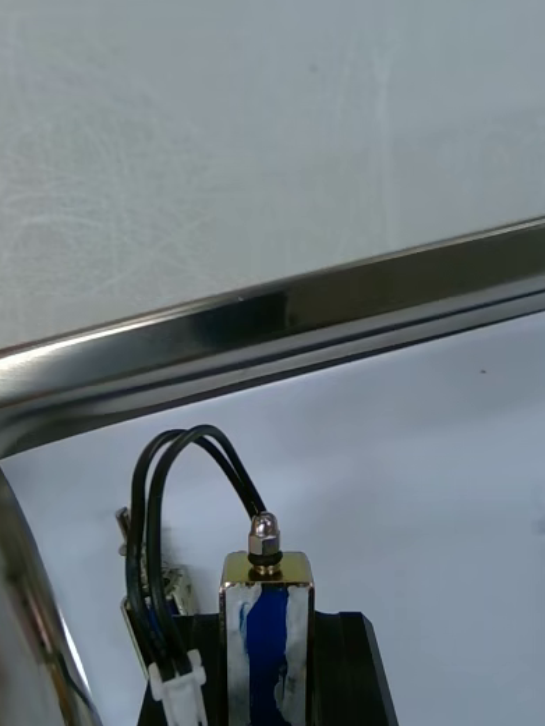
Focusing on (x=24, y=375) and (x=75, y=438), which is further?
(x=75, y=438)

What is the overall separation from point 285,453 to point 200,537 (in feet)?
0.10

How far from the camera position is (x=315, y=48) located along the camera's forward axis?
13.4 cm

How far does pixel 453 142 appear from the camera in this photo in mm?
140

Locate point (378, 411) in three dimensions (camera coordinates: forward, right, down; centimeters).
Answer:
(14.6, 2.8, 1.3)

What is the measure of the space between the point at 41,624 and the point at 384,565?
0.09 m

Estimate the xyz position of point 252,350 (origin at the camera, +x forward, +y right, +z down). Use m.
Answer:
(0.118, -0.004, -0.003)

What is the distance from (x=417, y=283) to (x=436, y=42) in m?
0.07

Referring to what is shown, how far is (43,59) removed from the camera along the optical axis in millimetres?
130

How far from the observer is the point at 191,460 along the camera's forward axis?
143 mm

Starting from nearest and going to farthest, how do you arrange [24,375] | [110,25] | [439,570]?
[24,375], [110,25], [439,570]

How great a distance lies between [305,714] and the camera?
0.09m

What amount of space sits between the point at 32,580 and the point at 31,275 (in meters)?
0.08

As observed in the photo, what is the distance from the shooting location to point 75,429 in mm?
138

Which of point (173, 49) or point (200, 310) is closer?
point (200, 310)

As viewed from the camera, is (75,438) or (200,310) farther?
(75,438)

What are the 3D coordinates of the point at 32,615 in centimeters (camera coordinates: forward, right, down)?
(13.9, -6.2, 6.5)

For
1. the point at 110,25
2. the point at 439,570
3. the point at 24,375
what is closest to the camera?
the point at 24,375

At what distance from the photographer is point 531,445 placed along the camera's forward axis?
5.92 inches

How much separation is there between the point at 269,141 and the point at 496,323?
0.08 metres

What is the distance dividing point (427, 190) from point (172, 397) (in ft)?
0.28

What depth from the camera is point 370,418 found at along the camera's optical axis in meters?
0.15

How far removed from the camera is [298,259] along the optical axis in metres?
0.14
